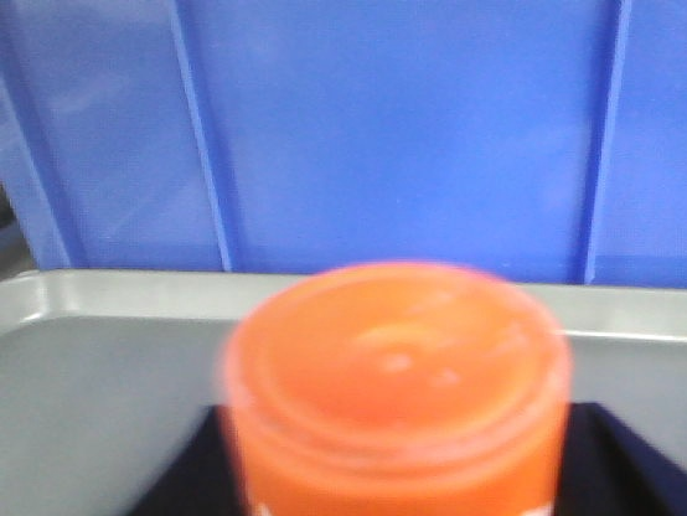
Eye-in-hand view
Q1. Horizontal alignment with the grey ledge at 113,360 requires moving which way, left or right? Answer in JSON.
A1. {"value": "left"}

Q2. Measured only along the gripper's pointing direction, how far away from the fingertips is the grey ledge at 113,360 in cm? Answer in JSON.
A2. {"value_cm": 9.4}

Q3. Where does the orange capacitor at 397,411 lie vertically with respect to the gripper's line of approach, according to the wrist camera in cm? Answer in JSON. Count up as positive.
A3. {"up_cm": 3.0}

